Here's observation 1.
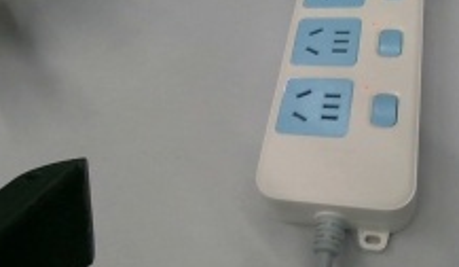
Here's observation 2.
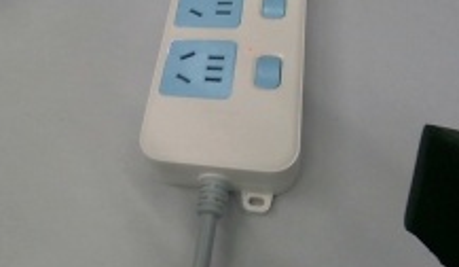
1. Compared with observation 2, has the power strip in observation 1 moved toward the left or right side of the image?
Right.
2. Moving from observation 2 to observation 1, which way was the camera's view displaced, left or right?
Left.
